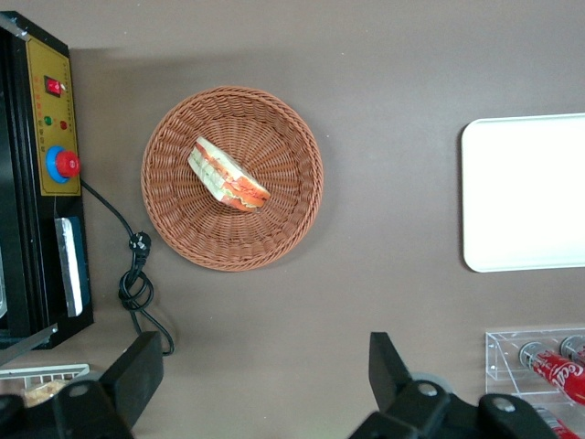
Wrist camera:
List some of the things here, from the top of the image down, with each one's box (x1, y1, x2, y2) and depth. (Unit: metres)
black machine: [0, 12, 93, 348]; 0.505 m
brown wicker basket: [142, 87, 324, 272]; 0.599 m
white tray: [462, 113, 585, 272]; 0.615 m
wrapped sandwich: [188, 136, 270, 212]; 0.495 m
clear plastic bin: [485, 327, 585, 437]; 0.643 m
red soda can: [519, 342, 585, 405]; 0.551 m

